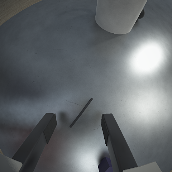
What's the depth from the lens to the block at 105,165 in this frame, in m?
0.108m
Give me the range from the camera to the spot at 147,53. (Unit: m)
0.171m
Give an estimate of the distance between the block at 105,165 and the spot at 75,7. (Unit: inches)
13.2in
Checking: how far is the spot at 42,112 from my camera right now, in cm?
14.3cm
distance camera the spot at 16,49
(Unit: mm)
167mm
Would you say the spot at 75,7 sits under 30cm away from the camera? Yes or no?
yes
